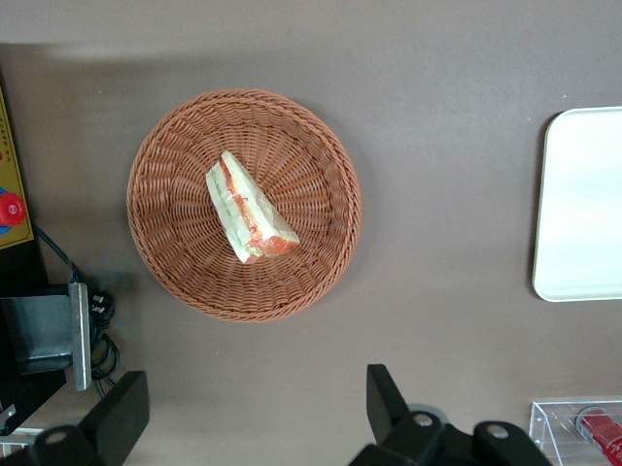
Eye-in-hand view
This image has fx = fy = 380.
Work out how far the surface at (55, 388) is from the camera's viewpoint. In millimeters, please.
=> 551
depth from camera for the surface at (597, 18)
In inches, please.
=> 18.2
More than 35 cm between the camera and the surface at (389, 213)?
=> Yes
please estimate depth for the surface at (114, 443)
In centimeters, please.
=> 11.7
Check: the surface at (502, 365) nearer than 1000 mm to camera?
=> Yes
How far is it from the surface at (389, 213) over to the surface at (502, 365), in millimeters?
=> 299
